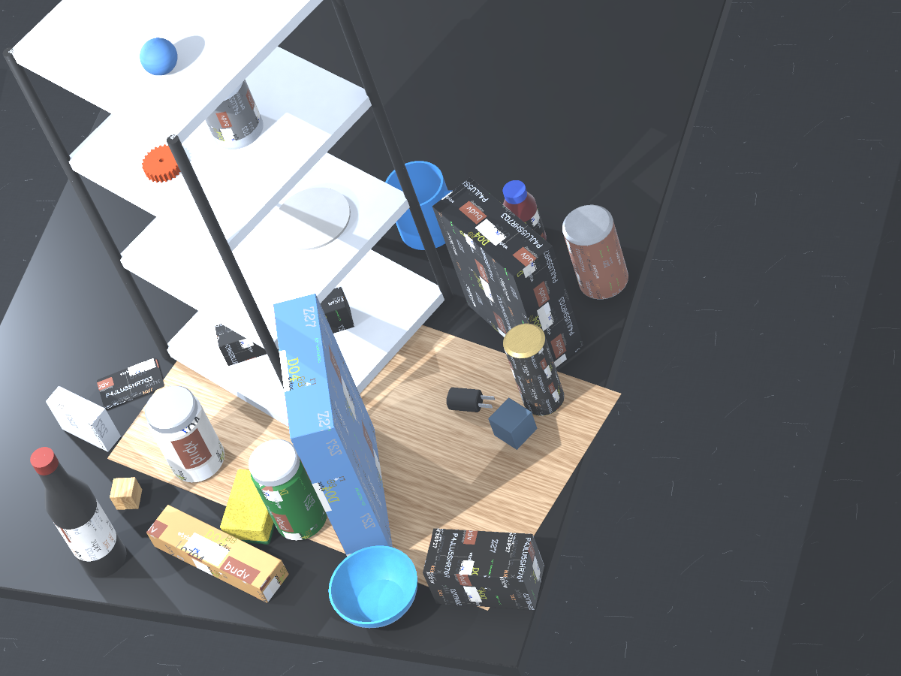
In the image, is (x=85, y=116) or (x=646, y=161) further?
(x=85, y=116)

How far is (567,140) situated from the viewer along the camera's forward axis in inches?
142.66

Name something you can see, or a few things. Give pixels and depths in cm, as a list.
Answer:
- ball [158, 56]: 297.3 cm
- card [130, 383]: 353.8 cm

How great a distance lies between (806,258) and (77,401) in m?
1.548

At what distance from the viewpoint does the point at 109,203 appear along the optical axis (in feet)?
12.295

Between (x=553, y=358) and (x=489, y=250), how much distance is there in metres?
0.197

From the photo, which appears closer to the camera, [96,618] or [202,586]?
[202,586]

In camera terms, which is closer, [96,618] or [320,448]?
[320,448]

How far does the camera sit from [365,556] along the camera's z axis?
3.248m

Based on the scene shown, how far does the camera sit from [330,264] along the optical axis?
10.835ft

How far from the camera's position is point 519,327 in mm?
3274

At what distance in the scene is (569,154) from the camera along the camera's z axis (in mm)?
3607

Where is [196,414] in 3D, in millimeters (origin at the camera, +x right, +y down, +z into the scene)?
(-321, 97, 3338)

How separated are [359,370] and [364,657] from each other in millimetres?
932

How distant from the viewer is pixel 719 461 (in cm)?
431.8

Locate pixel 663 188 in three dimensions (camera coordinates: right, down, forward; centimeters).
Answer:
(28.5, -19.9, 353.3)

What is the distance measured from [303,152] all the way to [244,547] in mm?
509

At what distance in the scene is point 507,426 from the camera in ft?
10.849
